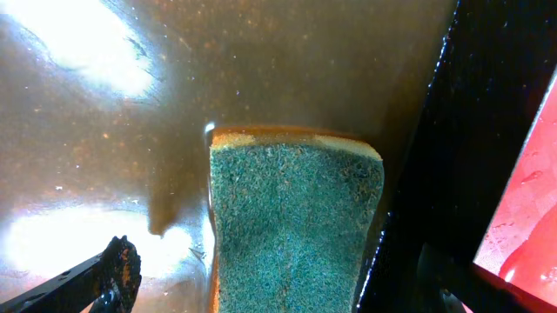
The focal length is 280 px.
Query: Given the gripper's current pointing direction, how far ahead of the fingertips is the sponge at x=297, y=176 in mm? No need to be exact.
Result: About 14 millimetres
Query: Give the up/down error between the gripper's forward axis and the sponge, measured in the wrist camera view. In mm, please. No need to be exact.
Result: Up 24 millimetres
Query: L/R offset to the sponge from the tips in mm? No need to be exact.
Result: Right 7 millimetres
